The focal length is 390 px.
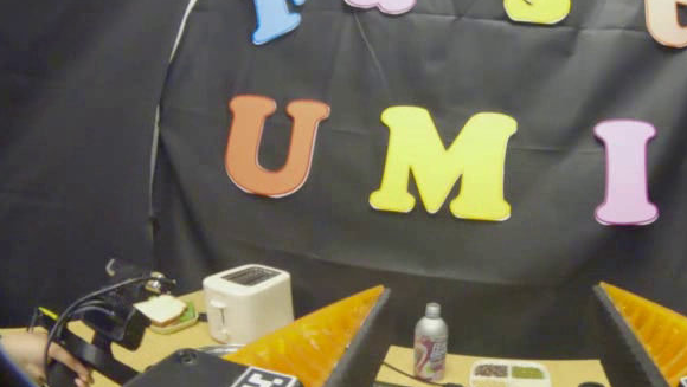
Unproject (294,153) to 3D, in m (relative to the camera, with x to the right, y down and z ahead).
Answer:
(-0.142, -0.122, 1.066)

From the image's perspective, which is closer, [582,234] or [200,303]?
[582,234]

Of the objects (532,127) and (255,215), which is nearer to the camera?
(532,127)

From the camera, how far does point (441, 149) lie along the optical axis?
3.110 ft

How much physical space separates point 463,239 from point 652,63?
759 mm

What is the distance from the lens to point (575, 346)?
2.566 feet

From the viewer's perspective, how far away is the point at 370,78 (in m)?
1.017

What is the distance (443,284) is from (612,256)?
1.428 ft

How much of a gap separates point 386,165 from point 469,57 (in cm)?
40.5

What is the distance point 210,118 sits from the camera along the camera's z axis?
1.192 metres

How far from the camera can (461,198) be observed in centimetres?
92.1

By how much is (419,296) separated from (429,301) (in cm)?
2.8

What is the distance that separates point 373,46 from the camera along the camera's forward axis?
40.19 inches

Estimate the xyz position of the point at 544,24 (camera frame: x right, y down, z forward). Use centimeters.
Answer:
(53.0, -53.9, 84.9)

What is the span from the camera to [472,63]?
3.052 ft

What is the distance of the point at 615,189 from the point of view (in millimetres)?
744

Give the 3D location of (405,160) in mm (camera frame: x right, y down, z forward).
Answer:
(162, -98, 979)

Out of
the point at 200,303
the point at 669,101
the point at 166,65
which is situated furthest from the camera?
the point at 166,65

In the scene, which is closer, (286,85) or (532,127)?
(532,127)

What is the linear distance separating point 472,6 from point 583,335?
3.602 feet

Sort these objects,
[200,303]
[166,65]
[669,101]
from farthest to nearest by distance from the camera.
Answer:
[166,65], [200,303], [669,101]

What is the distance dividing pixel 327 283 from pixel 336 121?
1.647ft

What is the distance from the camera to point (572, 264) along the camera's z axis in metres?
0.788
